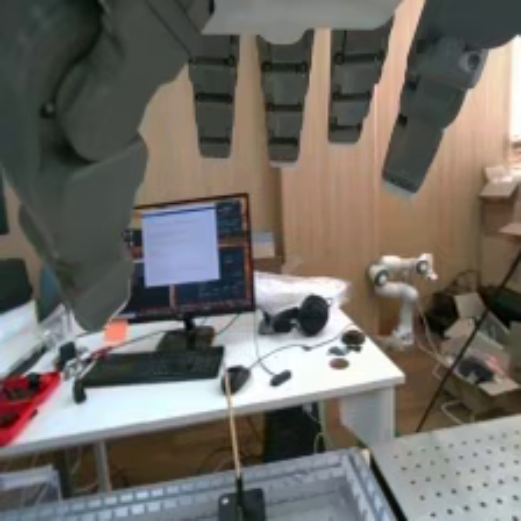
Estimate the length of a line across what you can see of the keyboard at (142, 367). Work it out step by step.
Real size: about 41.6 cm
Endpoints: (88, 371), (218, 363)
Size in the image = sqrt((218 - 88)^2 + (371 - 363)^2) = 130 px
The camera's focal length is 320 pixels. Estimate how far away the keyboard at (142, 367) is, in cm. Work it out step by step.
Depth = focal length * real size / size in the image = 320 * 41.6 / 130 = 102.4 cm
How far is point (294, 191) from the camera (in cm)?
266.2
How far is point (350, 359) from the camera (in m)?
0.96
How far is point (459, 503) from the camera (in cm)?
44.5
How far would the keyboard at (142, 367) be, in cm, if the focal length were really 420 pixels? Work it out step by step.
Depth = focal length * real size / size in the image = 420 * 41.6 / 130 = 134.4 cm
